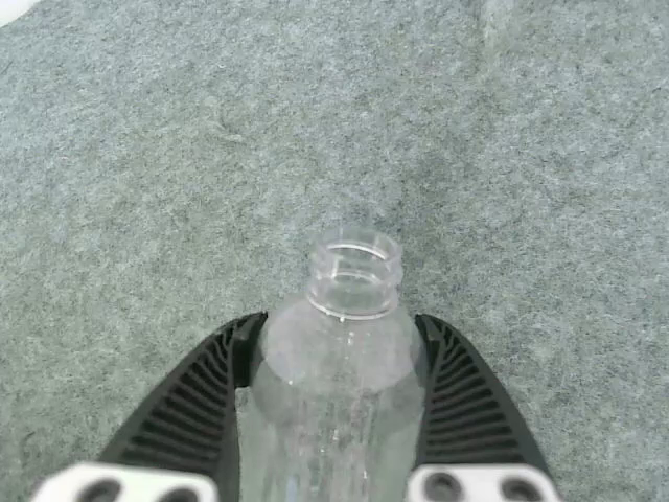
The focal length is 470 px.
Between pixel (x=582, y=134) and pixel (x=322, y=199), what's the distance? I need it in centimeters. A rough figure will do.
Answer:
13 centimeters
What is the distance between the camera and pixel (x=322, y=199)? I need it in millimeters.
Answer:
240 millimeters
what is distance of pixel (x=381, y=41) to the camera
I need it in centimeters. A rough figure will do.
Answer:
26 centimeters
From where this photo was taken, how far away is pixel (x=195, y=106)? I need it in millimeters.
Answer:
277 millimeters
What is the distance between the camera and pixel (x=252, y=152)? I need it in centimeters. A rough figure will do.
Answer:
26 centimeters
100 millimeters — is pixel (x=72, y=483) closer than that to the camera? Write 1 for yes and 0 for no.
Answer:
1
